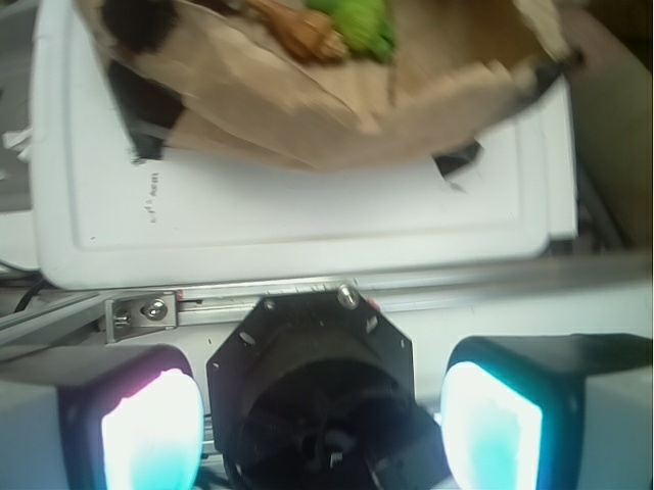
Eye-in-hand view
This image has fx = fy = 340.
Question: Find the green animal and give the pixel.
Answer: (x=358, y=20)

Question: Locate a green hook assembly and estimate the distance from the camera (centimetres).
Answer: not visible

